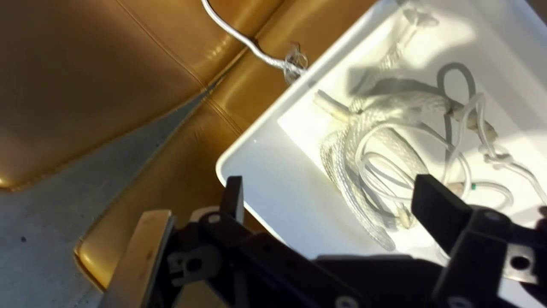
The estimated depth of the point at x=112, y=270 from the camera is 31.6 centimetres.
Along the camera's viewing axis, the point at x=141, y=268 is 9.0 centimetres out.
The depth of the point at x=88, y=75 is 36.3 centimetres.
Relative to the camera, the point at x=388, y=64 sits at a depth of 37.6 centimetres.
The extra depth of the point at x=342, y=193 over the point at x=379, y=90 is 8.2 centimetres.
The distance between the lens and the point at x=134, y=216 is 34.9 centimetres.
Straight-line distance, the point at x=112, y=270 to the point at x=134, y=216: 5.9 centimetres.
